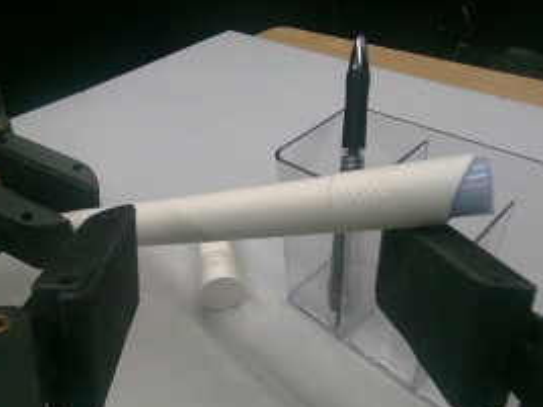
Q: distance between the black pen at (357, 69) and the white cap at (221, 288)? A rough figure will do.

14 centimeters

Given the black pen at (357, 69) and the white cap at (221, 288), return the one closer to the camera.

the black pen

